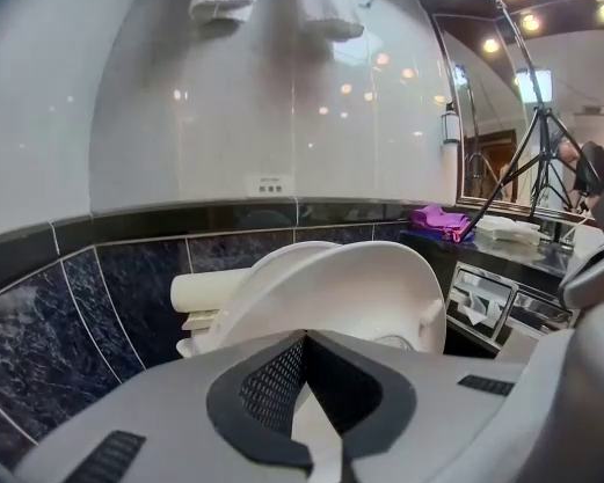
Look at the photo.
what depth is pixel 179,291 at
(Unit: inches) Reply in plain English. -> The distance from the camera to pixel 179,291 comes out to 11 inches.
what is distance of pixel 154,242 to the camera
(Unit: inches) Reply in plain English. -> Relative to the camera, pixel 154,242 sits at a depth of 12 inches.
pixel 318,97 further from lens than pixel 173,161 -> yes
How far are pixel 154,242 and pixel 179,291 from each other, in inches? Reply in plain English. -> Straight-line distance, pixel 154,242 to pixel 179,291: 5 inches.
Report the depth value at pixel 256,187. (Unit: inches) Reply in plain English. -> The distance from the camera to pixel 256,187 comes out to 14 inches.
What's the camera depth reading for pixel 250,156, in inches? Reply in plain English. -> By my estimate, pixel 250,156 is 13 inches from the camera.
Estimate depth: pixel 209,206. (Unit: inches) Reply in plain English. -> Pixel 209,206 has a depth from the camera of 13 inches.
